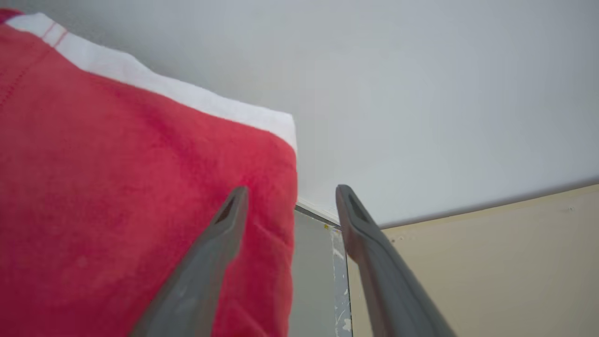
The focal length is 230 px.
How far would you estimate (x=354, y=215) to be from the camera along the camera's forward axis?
0.089 metres

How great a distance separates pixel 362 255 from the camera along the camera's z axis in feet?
0.255

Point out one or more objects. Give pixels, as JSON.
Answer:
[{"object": "red garment", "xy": [131, 187]}]
